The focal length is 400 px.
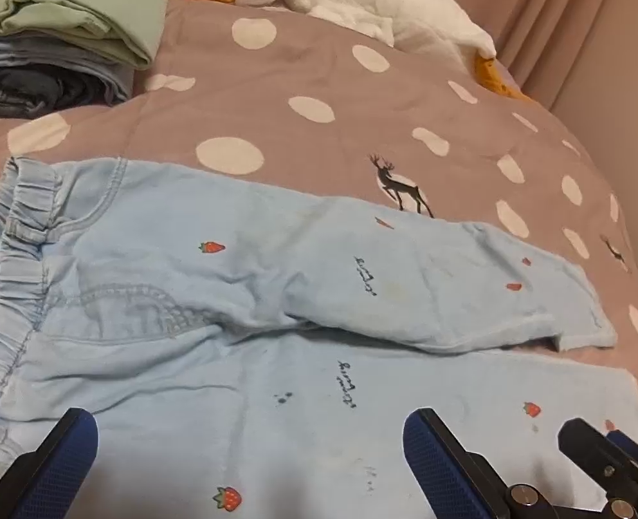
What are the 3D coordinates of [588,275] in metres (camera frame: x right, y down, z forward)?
(0.440, 0.012, 0.534)

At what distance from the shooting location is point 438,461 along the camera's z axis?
9.1 cm

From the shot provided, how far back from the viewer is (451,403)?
26.6 centimetres

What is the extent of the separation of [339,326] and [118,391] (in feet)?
0.45

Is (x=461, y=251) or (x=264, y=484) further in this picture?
(x=461, y=251)

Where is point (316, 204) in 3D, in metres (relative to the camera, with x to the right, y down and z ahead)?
(-0.002, -0.046, 0.329)

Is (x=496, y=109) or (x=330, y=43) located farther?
(x=496, y=109)

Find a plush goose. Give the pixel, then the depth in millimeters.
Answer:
[358, 2], 727 millimeters

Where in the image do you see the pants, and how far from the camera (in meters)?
[229, 349], 0.223 meters

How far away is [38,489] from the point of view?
0.06 m

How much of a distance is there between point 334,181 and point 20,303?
31.4 centimetres

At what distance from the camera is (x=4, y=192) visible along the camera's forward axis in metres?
0.19

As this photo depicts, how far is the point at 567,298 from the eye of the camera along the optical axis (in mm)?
448

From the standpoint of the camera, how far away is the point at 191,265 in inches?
9.23

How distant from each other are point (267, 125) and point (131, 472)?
0.39m

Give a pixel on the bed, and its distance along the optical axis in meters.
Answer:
(319, 72), 0.565 meters

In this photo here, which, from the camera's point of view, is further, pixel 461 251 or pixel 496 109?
pixel 496 109

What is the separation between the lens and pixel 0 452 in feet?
0.41

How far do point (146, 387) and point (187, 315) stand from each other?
4.6cm

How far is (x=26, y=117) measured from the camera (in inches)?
12.12
